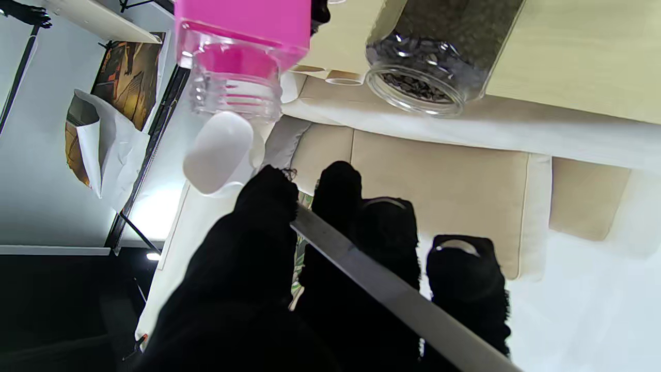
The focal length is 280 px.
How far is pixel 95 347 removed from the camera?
2198mm

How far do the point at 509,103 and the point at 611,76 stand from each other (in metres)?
0.189

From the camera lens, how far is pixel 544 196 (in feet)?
1.476

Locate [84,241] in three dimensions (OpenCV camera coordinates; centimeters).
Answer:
(-205.6, 43.8, 244.2)

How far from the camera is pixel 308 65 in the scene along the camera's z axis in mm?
812

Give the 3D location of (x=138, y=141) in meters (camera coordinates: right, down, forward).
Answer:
(-1.278, -0.348, 1.977)

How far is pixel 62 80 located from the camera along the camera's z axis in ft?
6.542

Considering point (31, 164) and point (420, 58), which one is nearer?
point (420, 58)

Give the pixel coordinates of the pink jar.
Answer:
(242, 51)

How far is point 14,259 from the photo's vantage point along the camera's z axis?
2.087 metres

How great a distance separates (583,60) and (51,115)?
283.7 centimetres

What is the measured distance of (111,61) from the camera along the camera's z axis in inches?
78.80

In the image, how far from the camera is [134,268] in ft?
9.178

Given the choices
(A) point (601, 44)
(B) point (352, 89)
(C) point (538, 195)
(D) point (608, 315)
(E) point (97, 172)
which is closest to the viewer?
(A) point (601, 44)

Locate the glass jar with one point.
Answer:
(428, 67)

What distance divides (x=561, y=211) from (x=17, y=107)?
2.870 metres

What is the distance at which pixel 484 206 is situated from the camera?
19.71 inches

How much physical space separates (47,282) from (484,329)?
123.20 inches

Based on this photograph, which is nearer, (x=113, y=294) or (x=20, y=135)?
(x=20, y=135)
